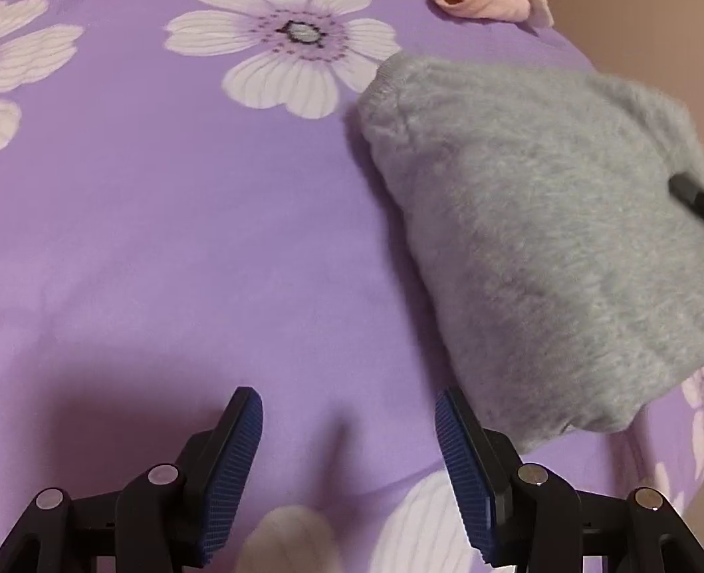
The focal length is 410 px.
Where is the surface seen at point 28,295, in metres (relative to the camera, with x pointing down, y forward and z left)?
(0.003, 0.129, 0.132)

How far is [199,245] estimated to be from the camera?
181 mm

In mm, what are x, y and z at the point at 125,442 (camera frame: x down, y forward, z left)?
(57, 127, 84)

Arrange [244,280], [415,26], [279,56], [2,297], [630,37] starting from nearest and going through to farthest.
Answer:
1. [2,297]
2. [244,280]
3. [279,56]
4. [415,26]
5. [630,37]

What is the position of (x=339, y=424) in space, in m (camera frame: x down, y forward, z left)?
(0.061, 0.174, 0.006)

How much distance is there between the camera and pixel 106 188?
16.9 centimetres

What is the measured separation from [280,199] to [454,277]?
0.10m

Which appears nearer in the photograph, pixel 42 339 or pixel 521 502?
pixel 521 502

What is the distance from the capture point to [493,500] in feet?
0.23

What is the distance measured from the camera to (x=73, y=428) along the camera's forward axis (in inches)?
4.69

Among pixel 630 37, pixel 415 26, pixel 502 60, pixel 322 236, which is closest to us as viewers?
pixel 322 236

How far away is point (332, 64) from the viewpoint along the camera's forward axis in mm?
325

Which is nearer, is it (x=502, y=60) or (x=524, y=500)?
(x=524, y=500)

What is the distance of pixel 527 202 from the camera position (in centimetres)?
17.5

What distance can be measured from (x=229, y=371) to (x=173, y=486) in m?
0.09

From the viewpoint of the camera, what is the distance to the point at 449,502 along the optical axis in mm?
180

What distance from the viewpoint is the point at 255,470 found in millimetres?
148

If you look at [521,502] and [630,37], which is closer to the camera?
[521,502]

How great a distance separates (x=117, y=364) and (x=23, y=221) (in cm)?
8.3

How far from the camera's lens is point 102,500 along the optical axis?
6.7cm

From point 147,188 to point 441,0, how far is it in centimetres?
47.2

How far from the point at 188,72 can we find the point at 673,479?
572 mm
